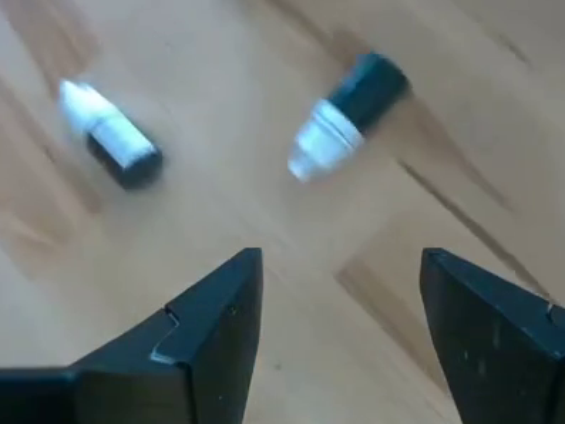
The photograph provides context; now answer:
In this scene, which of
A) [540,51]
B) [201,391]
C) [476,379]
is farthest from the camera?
[540,51]

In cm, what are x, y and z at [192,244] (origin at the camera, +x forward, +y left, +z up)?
(16.9, 3.2, -1.1)

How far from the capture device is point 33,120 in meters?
0.189

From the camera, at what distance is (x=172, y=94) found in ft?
0.580

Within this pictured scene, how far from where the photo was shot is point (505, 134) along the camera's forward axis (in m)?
0.149

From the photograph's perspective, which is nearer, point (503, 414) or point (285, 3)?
point (503, 414)

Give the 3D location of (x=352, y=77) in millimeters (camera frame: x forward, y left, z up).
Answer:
(158, -24, 47)

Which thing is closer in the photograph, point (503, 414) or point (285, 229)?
point (503, 414)

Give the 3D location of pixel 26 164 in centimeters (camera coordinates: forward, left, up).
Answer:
(18.8, 10.1, 1.9)

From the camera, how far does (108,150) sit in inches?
6.70

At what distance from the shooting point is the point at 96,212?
0.179m

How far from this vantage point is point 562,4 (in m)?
0.148

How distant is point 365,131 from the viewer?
158 mm

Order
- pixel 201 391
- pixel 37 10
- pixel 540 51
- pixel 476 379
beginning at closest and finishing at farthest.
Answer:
pixel 201 391 < pixel 476 379 < pixel 540 51 < pixel 37 10

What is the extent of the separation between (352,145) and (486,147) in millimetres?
44

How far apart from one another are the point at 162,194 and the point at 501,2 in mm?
138

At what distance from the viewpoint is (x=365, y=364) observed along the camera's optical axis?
5.97 inches

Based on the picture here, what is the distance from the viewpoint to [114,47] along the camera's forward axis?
0.185 meters

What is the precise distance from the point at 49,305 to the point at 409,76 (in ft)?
0.513

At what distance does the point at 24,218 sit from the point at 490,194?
0.172m

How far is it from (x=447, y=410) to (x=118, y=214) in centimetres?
13.3

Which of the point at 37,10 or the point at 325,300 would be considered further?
the point at 37,10
